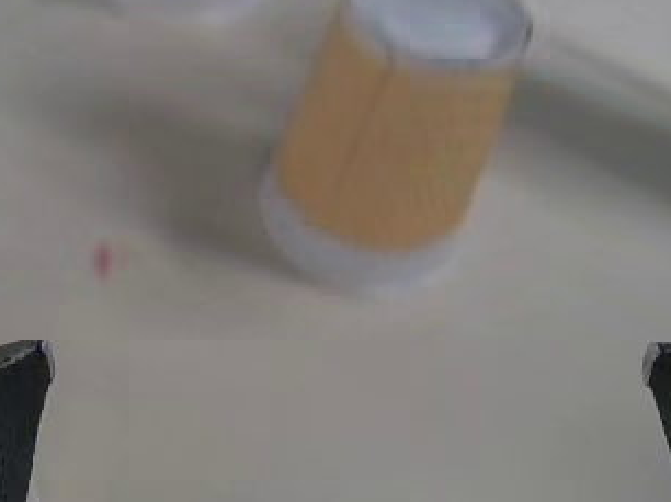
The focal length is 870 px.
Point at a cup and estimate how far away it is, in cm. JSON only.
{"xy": [369, 185], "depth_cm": 25.6}
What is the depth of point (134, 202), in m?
0.292
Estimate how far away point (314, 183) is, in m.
0.264
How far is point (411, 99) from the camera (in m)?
0.237
